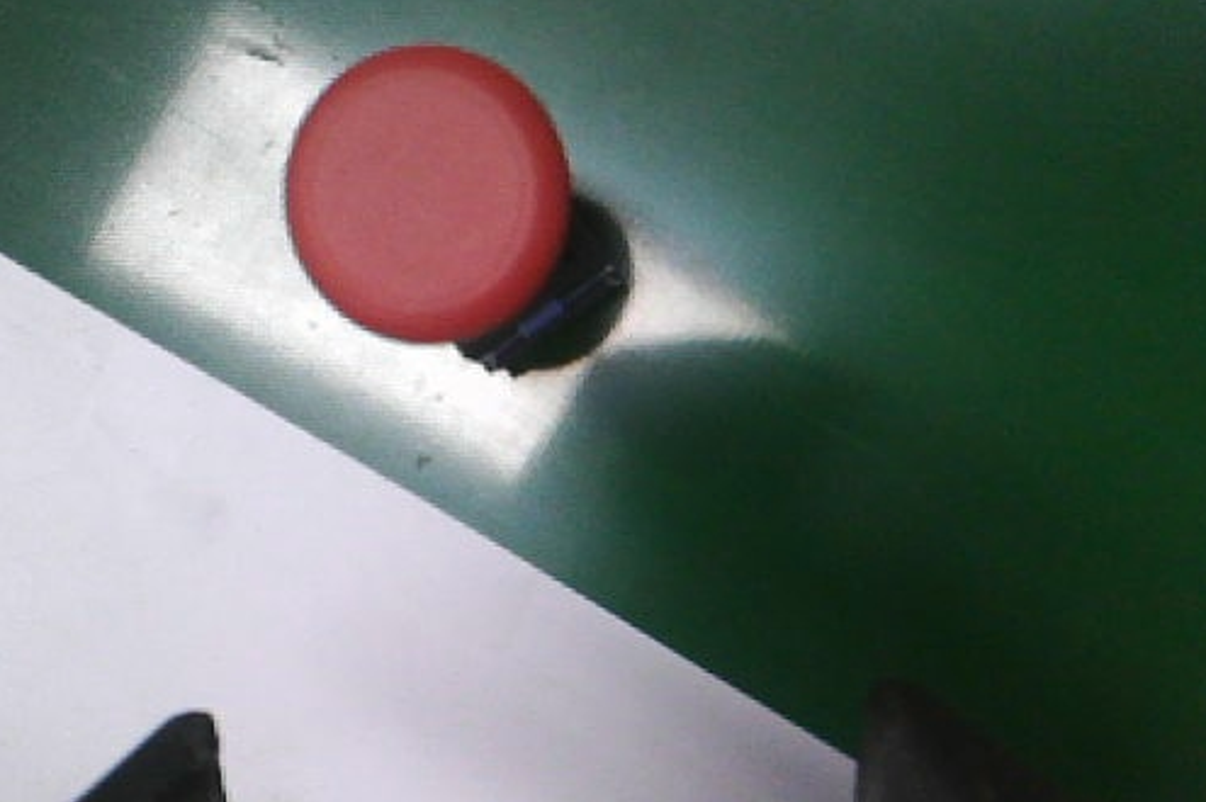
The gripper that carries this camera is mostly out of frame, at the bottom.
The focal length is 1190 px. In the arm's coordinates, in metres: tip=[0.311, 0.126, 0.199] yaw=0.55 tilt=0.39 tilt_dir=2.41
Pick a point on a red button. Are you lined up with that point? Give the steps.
Red button: pixel (426, 164)
Spot straight below the gripper: (614, 641)
Error right in the picture ~ -0.007 m
Error up in the picture ~ 0.059 m
Picture right, in the arm's axes = (cos(yaw), sin(yaw)) = (cos(0.55), sin(0.55)) = (0.853, 0.523)
Picture up, in the arm's axes = (-sin(yaw), cos(yaw)) = (-0.523, 0.853)
Move = error right * picture right + error up * picture up = -0.007 * (0.853, 0.523) + 0.059 * (-0.523, 0.853) = (-0.037, 0.047) m
Goal = tip + move = (0.311, 0.126) + (-0.037, 0.047) = (0.274, 0.173) m
Length of the move = sqrt((-0.037)**2 + 0.047**2) = 0.060 m
Lined up (within 0.02 m)? 0.060 >= 0.02, so no
